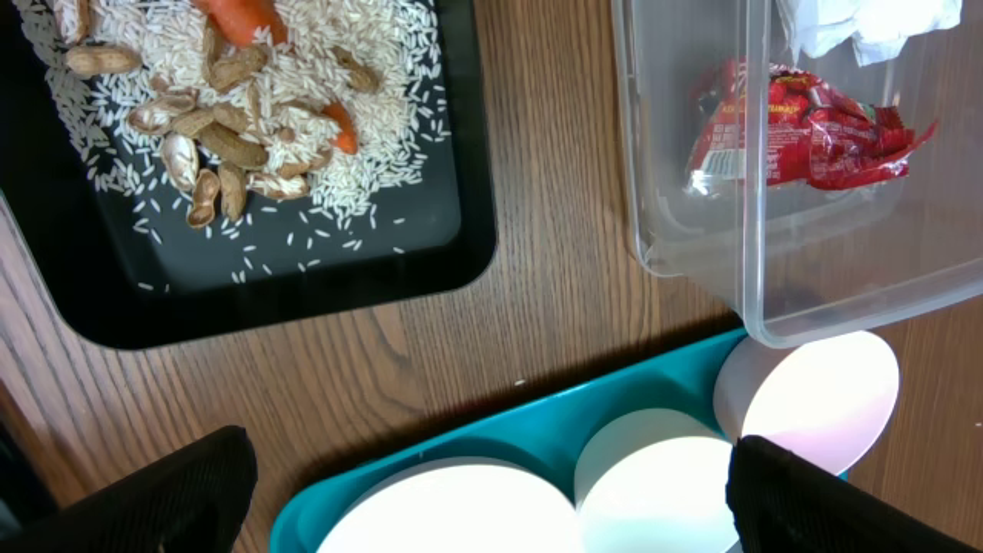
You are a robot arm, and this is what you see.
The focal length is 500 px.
Prompt: how much to move the arm left or right and up or down so it lines up with the white napkin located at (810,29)
Response: right 15cm and up 7cm

Prompt: How far the fingers are from the black tray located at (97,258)?
Response: 22cm

Prompt: Left or right of the gripper: the small red wrapper?
Response: right

Prompt: How far should I advance the hand so its fingertips are level with the white napkin?
Response: 20cm

Prompt: Which way, up or down in the wrist camera picture, should the jaws move so they point straight at the small red wrapper?
Response: up

Prompt: Tell me whether the jaws would still fall short of the small red wrapper once pushed 10cm along their axis. (yes/no)
Response: yes

